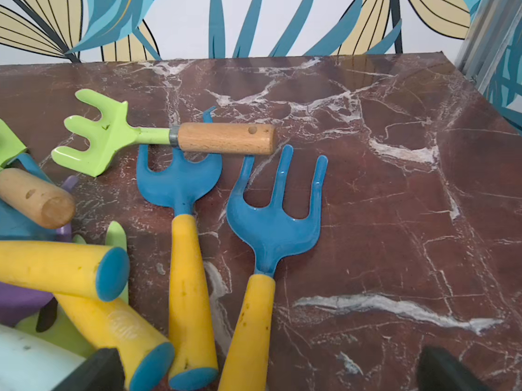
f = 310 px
**Question:** side-to-side offset of the wooden handle located at column 36, row 197 from fingertips
Answer in a sentence.
**Answer:** I need to move sideways to line up with the wooden handle located at column 36, row 197, and the move is 14.0 centimetres left.

**Question:** Moving forward 5.6 centimetres along where it's aimed, does the hand stay short of the wooden handle located at column 36, row 197?
**Answer:** yep

